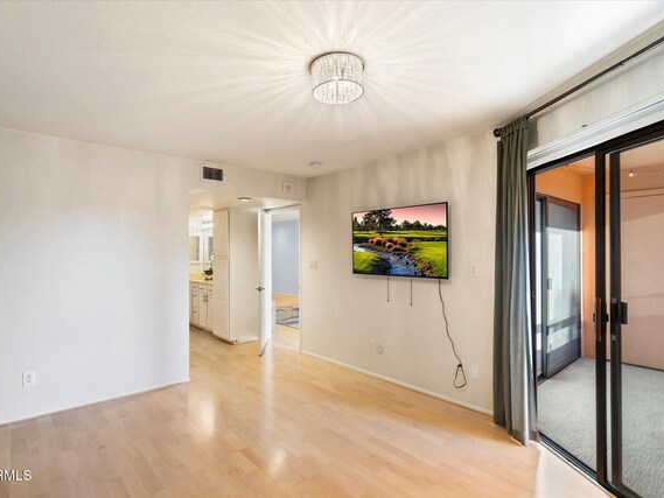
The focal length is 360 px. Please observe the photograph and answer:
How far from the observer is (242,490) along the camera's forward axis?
6.97 ft

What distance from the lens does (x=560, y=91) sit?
7.82 ft

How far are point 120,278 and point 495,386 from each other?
142 inches

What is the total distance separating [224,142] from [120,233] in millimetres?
1392

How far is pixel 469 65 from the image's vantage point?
208 cm

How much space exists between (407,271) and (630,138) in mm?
2060

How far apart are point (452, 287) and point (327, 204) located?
2032mm

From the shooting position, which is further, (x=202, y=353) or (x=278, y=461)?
(x=202, y=353)

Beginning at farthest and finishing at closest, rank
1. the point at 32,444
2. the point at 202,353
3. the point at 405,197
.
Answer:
the point at 202,353
the point at 405,197
the point at 32,444

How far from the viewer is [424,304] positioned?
3681 millimetres

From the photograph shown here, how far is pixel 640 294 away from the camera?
2.10 metres

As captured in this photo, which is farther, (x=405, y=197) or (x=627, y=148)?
(x=405, y=197)

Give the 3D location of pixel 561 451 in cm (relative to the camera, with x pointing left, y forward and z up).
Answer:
(-163, 260, -144)

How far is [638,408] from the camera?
212 cm

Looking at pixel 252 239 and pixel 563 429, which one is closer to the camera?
pixel 563 429

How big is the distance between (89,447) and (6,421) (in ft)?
3.19

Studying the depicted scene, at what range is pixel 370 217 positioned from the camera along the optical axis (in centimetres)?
408

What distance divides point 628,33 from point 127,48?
2504mm

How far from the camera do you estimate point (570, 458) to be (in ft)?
8.24

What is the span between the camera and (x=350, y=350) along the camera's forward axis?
444cm

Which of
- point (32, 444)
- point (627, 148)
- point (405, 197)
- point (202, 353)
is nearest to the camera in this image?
point (627, 148)

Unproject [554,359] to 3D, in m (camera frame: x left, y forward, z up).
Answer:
(-2.16, 3.54, -1.08)

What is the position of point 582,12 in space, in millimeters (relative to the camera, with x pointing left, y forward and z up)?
(-1111, 1625, 1051)
